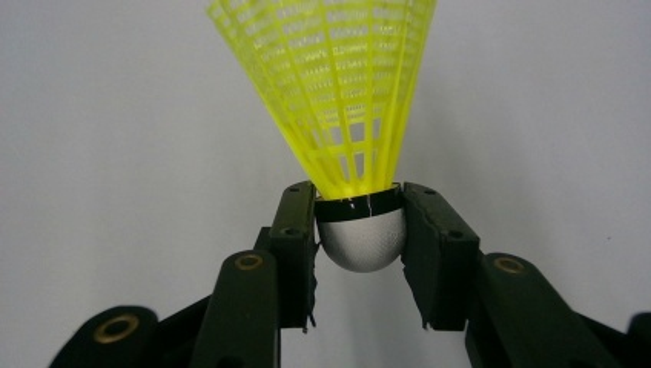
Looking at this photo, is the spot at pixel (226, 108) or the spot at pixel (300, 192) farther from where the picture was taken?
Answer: spot at pixel (226, 108)
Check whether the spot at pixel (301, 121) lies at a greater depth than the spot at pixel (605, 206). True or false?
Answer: false
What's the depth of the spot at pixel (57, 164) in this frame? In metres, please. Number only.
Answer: 0.168
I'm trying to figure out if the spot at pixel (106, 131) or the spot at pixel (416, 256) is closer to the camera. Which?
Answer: spot at pixel (416, 256)
